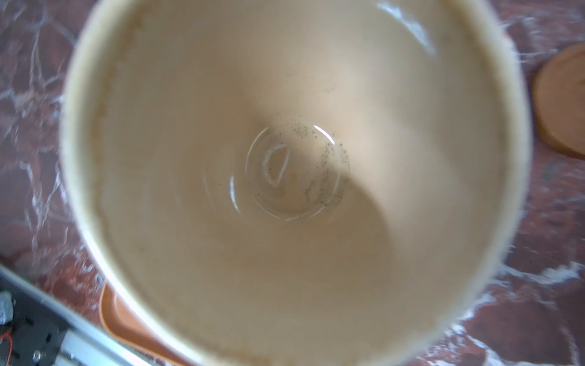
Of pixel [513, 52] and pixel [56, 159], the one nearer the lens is pixel [513, 52].
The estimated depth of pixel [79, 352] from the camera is 258mm.
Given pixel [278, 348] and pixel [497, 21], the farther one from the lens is pixel [497, 21].
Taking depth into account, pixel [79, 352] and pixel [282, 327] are 351mm apart.
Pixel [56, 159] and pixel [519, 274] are 574mm apart.
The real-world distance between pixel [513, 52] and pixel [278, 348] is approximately 345mm.
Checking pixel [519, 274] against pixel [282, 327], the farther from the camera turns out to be pixel [519, 274].
